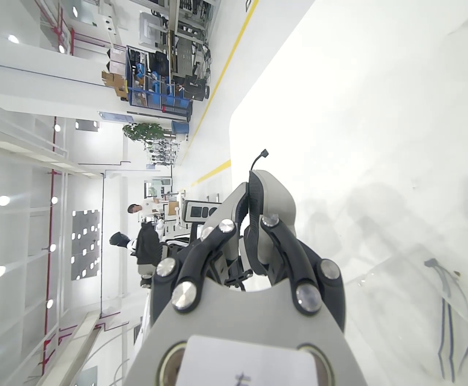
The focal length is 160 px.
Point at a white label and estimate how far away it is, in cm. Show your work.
Pixel: (212, 361)
Opposite edges: (182, 360), (314, 360)
Apparent span = 314 − 182 = 132 px
Actual span ≈ 3.5 cm
Depth = focal length × actual span / apparent span = 160 × 3.5 / 132 = 4.2 cm
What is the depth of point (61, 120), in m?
5.123
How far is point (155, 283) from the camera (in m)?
0.064
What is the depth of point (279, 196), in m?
0.102
